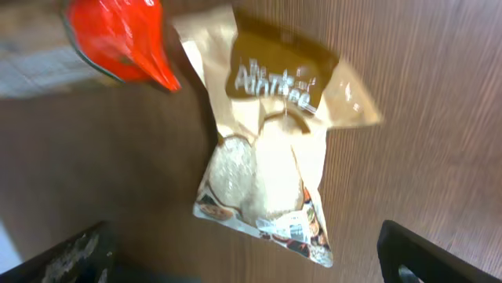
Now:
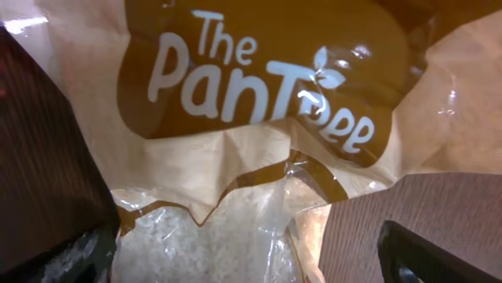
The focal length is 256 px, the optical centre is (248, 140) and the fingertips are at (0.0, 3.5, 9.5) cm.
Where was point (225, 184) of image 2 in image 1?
[261, 122]
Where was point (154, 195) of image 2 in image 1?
[232, 129]
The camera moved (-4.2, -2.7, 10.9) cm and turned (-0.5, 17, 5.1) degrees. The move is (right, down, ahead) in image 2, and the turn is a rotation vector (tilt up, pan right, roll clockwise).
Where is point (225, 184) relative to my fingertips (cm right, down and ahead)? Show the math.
Same point in image 1: (261, 122)
Lens distortion: small
With the camera's turn undone = (261, 122) rotated by (0.5, -17, -5.1) degrees = (182, 122)
Disparity in y = 122 - 184 = -62 px
Pixels from centre = 122 - 140 = -18 px
Depth = (focal length × move down - pixels from centre × move ahead) / disparity = (256 × (-2.7) - (-18) × 10.9) / (-62) = (-691.2 - (-196.2)) / (-62) = -495 / (-62) = 8.0 cm
Right of the camera = (x - centre x) × depth / focal length = (225 - 248) × 8.0 / 256 = -0.7 cm
Down from the camera = (y - centre y) × depth / focal length = (184 - 140) × 8.0 / 256 = 1.4 cm
From the fingertips = (right, down, depth) - fingertips = (-0.7, 1.4, 8.0) - (0.0, 3.5, 9.5) = (-0.7, -2.1, -1.5) cm
Would the fingertips close on that exact spot? no
